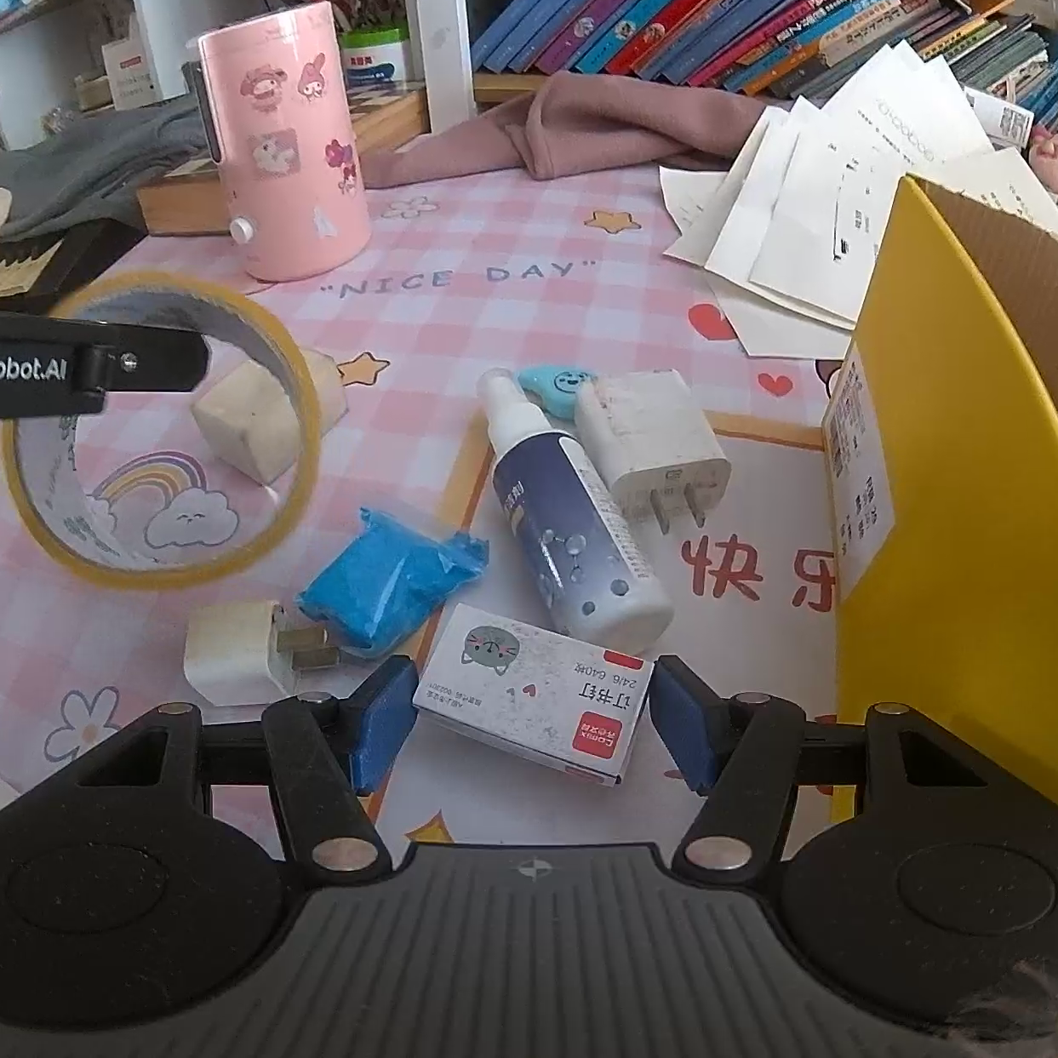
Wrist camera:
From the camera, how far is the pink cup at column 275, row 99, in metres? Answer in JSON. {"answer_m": 0.259}
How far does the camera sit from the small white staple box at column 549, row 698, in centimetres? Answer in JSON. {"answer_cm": 13.4}
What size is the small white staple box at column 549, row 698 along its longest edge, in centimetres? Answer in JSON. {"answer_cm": 4.8}
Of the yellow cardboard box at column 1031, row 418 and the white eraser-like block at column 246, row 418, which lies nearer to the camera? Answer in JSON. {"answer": "yellow cardboard box"}
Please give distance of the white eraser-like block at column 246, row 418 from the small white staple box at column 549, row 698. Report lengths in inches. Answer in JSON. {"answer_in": 6.5}
